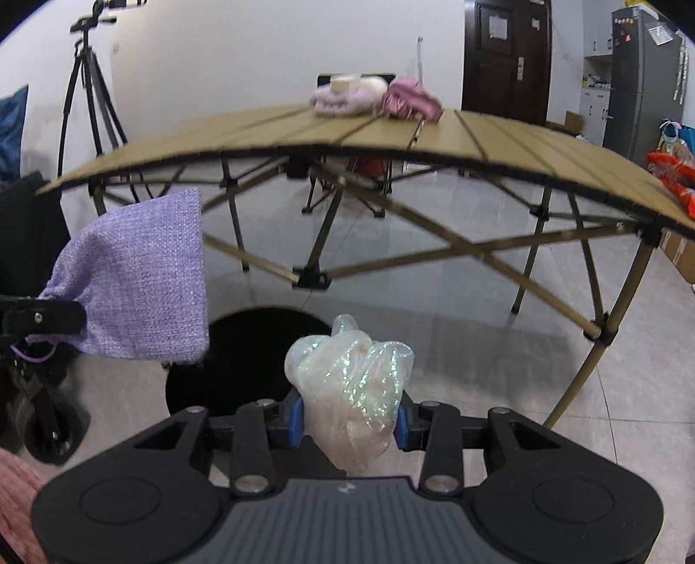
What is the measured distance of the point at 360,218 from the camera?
50.60 inches

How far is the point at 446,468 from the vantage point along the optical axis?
0.203ft

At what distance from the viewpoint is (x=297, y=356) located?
0.130m

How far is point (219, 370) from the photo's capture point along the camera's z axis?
17.19 inches

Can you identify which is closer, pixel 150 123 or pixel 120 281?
pixel 120 281

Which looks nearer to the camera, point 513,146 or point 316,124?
point 513,146

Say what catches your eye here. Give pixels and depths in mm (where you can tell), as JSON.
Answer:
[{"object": "tripod", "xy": [91, 95]}, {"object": "crumpled iridescent plastic wrapper", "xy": [351, 382], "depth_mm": 117}]

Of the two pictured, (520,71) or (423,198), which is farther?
(520,71)

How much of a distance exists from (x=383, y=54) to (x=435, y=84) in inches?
13.69

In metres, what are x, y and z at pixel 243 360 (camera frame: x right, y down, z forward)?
(-0.159, 0.070, 0.464)

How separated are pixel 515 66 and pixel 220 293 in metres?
4.154

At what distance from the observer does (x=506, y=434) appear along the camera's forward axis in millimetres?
73

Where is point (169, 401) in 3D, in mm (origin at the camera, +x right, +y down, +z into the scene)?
(-203, 99, 314)

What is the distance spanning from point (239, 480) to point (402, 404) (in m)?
0.068

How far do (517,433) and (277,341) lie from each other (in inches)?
16.16

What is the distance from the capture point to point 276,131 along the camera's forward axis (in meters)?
0.309

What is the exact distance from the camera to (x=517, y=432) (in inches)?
3.08

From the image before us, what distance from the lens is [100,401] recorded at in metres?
0.606
